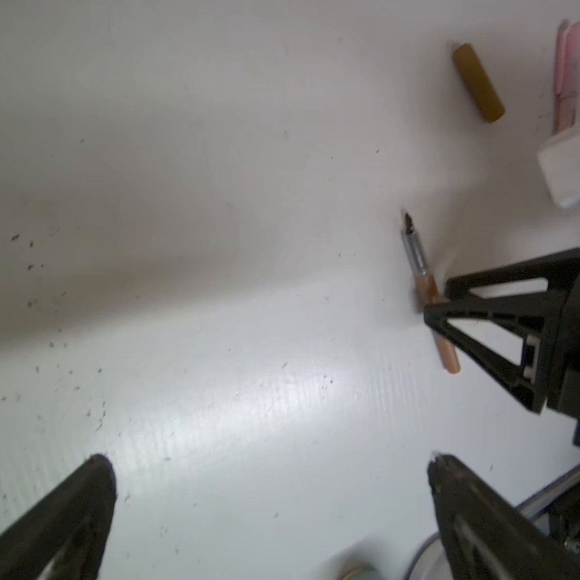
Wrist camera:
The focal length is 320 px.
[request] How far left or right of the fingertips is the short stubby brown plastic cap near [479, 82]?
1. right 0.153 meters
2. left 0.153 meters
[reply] 1
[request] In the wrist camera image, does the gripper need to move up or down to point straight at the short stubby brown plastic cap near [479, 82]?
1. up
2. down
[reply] 1
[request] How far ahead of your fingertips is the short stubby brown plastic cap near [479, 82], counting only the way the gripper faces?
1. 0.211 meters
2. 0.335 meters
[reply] 1
